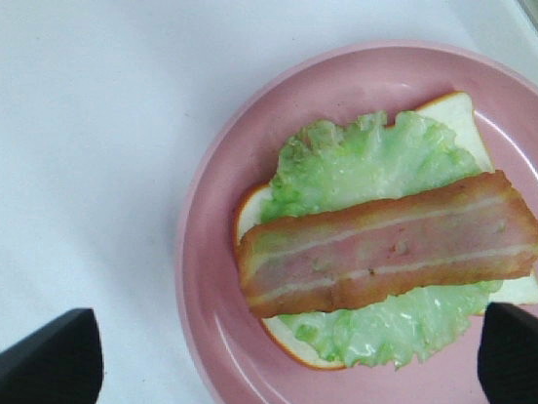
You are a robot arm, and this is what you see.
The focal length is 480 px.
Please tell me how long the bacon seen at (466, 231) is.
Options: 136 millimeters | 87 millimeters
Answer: 136 millimeters
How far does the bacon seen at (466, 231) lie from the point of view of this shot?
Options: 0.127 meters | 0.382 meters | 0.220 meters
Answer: 0.220 meters
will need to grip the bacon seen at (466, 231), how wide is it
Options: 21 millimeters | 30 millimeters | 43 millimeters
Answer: 43 millimeters
